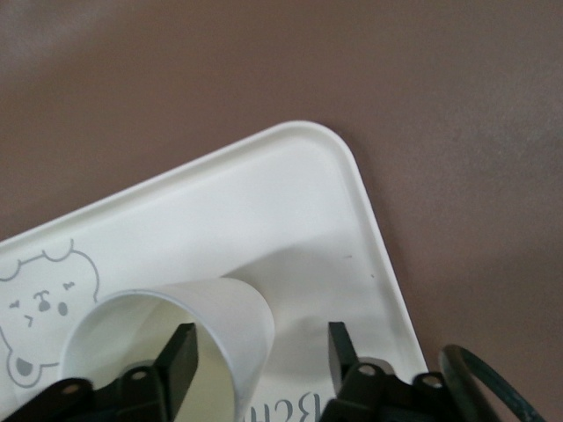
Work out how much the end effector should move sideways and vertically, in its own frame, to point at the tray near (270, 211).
You'd move 0.4 cm right and 5.6 cm up.
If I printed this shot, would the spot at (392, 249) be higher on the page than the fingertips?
Yes.
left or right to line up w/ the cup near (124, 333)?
Left, as far as I can tell.
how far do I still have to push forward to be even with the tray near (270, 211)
4.2 cm.
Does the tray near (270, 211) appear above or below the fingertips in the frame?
The tray near (270, 211) appears above the fingertips in the frame.
